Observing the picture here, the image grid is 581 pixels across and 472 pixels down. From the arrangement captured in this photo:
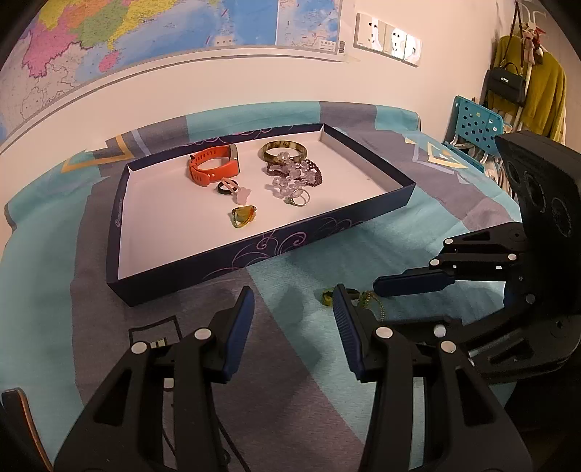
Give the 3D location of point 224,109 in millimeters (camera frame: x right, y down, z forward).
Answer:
(-113, -209, 320)

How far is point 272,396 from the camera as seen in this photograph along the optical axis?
10.3cm

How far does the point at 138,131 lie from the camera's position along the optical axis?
26.1 cm

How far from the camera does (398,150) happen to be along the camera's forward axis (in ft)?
1.121

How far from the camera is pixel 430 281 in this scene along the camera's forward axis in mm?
131

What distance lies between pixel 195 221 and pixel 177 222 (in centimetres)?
1.9

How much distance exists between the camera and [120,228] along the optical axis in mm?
154

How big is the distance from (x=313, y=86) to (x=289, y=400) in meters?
0.471

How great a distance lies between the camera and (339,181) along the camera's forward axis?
0.842ft

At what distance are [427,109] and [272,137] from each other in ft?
1.984

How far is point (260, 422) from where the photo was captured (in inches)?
3.57

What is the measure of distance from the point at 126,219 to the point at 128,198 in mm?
36

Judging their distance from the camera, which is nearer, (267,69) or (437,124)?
(267,69)

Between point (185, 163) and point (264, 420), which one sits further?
point (185, 163)

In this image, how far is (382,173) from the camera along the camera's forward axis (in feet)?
0.838

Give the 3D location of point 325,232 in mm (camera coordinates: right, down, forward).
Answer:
(28, -1, 185)

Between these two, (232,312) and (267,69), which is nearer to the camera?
(232,312)

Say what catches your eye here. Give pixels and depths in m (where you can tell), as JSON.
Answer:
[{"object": "black cable", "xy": [167, 439]}, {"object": "blue perforated chair", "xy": [476, 123]}, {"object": "mottled bangle", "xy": [285, 151]}, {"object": "map", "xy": [145, 36]}, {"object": "patterned cloth", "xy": [418, 218], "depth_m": 0.223}, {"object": "orange watch", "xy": [214, 167]}]
